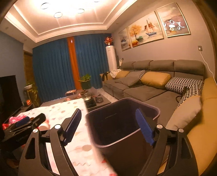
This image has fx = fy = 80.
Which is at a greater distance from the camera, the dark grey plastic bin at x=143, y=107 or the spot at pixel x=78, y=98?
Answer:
spot at pixel x=78, y=98
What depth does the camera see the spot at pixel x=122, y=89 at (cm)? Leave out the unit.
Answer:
164
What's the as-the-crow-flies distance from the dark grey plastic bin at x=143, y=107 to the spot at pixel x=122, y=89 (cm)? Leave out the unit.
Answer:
135
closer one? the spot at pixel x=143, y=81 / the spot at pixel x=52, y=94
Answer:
spot at pixel x=143, y=81
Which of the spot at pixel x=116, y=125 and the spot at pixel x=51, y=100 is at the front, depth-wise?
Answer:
spot at pixel x=116, y=125
